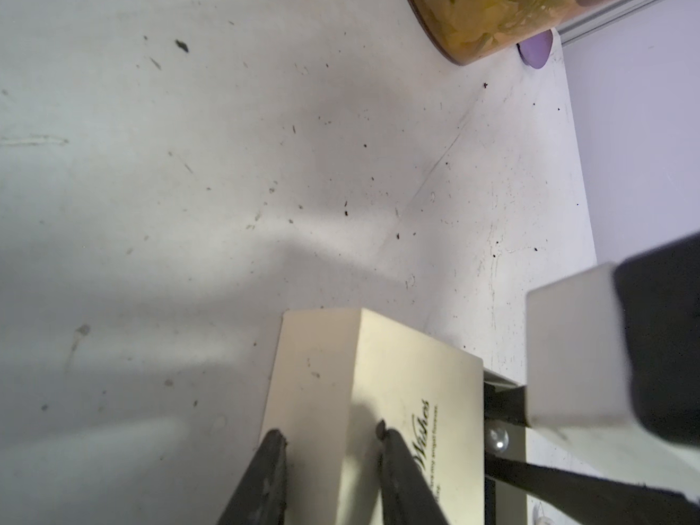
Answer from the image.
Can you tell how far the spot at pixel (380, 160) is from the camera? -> I'd estimate 17.5 cm.
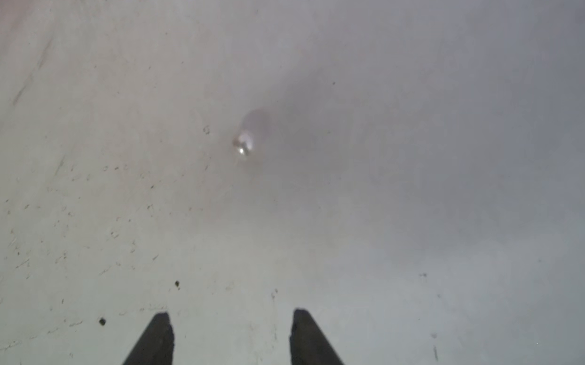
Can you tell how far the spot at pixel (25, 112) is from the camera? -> I'd estimate 16.8 cm.
